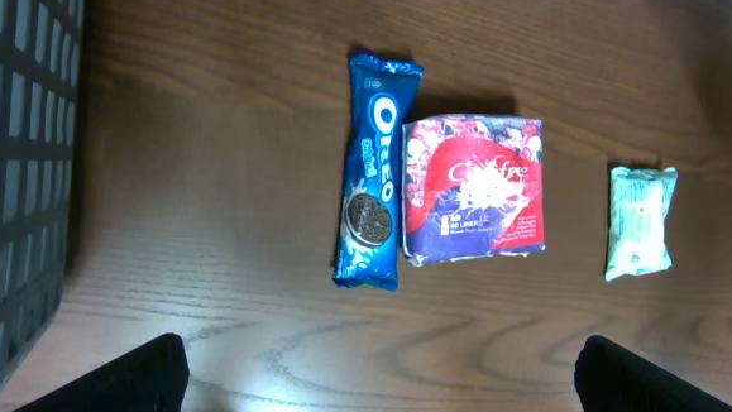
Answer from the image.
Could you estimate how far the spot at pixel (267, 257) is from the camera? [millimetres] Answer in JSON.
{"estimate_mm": 349}

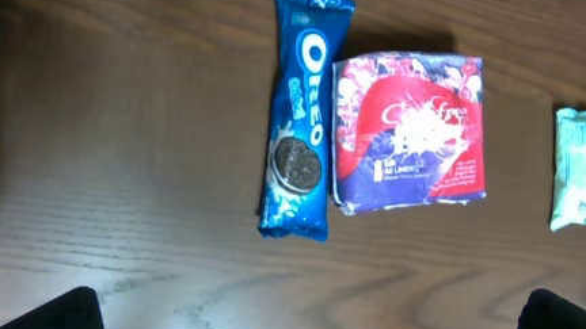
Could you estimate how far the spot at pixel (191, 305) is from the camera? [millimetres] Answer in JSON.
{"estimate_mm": 361}

